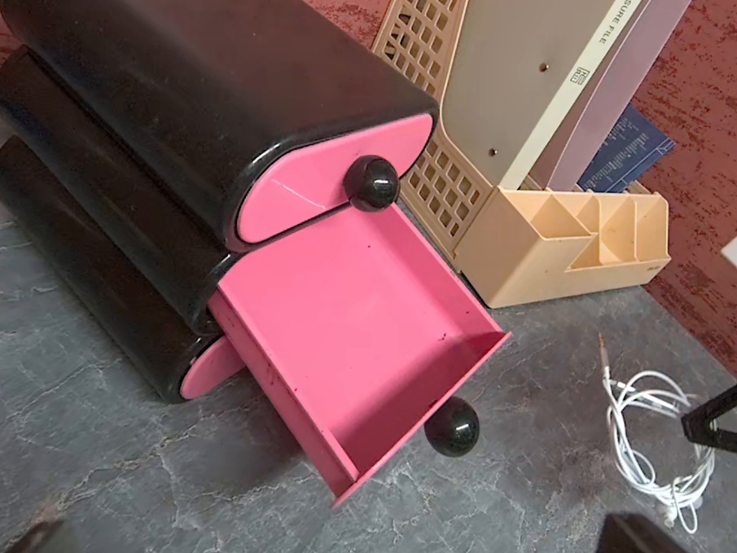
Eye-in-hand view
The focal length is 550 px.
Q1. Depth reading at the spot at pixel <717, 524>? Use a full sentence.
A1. From the lens, the spot at pixel <717, 524> is about 48.4 cm away.

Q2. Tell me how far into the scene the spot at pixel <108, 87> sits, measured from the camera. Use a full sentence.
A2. The range from the camera to the spot at pixel <108, 87> is 25.6 cm.

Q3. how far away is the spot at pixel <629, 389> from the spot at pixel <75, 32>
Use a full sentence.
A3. The spot at pixel <75, 32> and the spot at pixel <629, 389> are 53.1 cm apart.

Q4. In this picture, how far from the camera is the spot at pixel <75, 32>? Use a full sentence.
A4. The camera sees the spot at pixel <75, 32> at a depth of 26.1 cm.

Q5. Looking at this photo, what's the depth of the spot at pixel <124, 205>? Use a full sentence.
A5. The spot at pixel <124, 205> lies at roughly 28.0 cm from the camera.

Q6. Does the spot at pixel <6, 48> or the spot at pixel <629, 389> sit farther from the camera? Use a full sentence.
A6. Comparing the spot at pixel <6, 48> with the spot at pixel <629, 389>, the object at greater depth is the spot at pixel <629, 389>.

